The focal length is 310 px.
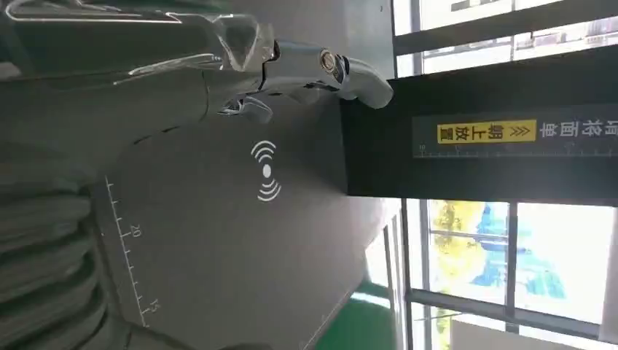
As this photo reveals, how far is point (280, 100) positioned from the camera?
0.984 ft

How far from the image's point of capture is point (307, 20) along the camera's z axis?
359 mm

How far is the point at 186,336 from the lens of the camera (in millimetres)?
206
